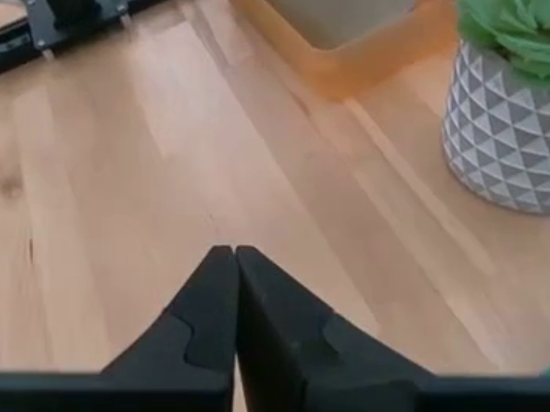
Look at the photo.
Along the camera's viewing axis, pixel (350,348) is seven centimetres out.
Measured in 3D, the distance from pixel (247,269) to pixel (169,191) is thirty-nine centimetres.
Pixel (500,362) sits thirty-five centimetres from the camera.
